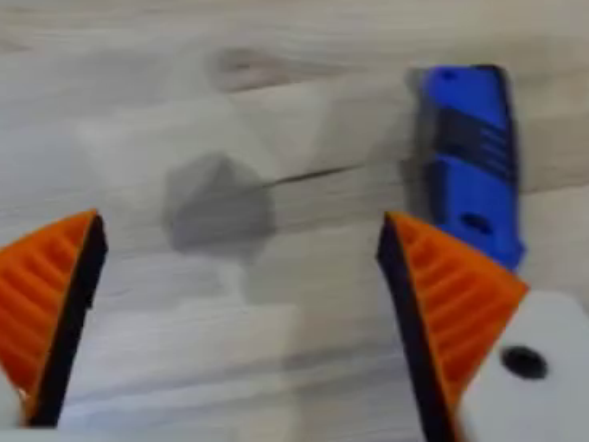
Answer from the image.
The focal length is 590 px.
What's the depth to the utility knife at (466, 154)?
About 34.7 cm.

What's the depth to the spot at pixel (157, 197)?
About 36.4 cm.

What's the depth to the spot at pixel (501, 116)?
About 35.0 cm.

What's the depth to the spot at pixel (583, 148)?
About 38.8 cm.

What's the depth to the spot at pixel (90, 362)?
About 36.6 cm.

What's the depth to the spot at pixel (148, 405)?
About 37.1 cm.

Between the spot at pixel (148, 405) and the utility knife at (466, 154), how far is it?
About 24.9 cm.

How far away does the spot at pixel (546, 225) sit from the point where this was shot?
About 38.9 cm.

